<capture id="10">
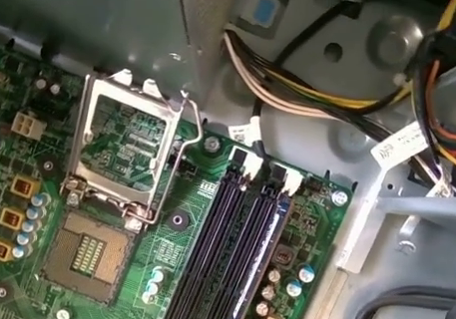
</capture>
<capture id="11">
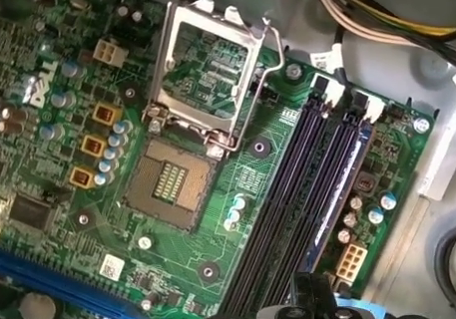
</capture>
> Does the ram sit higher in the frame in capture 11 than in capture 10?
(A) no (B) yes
B
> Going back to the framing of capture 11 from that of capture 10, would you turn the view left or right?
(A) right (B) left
B
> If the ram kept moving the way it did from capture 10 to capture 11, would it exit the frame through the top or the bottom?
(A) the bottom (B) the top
B
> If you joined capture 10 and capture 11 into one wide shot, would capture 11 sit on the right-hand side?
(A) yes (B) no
B
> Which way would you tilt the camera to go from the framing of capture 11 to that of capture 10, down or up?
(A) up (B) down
A
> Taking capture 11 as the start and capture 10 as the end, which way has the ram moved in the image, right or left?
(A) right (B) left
B
